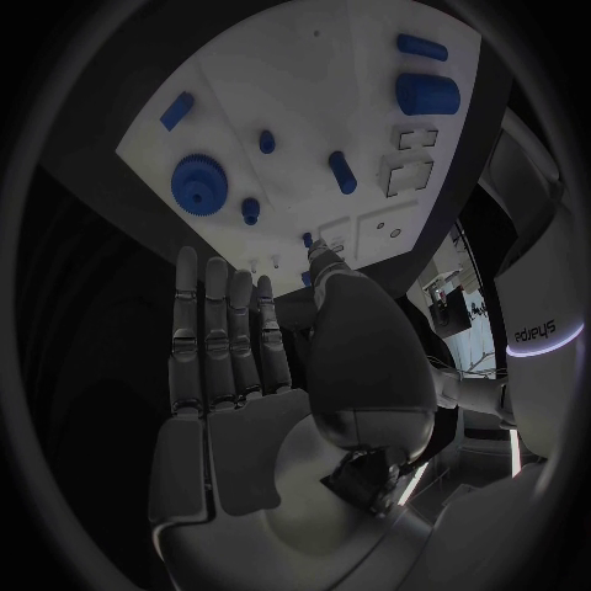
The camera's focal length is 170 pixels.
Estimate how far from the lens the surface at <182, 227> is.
193 mm
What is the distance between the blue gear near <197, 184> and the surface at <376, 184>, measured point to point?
216 mm
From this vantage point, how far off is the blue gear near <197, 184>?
131 mm
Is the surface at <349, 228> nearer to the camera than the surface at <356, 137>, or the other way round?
the surface at <356, 137>
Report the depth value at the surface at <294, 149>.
132 mm
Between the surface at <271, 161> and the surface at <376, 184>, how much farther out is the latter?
50 mm
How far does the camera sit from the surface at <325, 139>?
127 mm
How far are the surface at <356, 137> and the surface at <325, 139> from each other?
32 mm
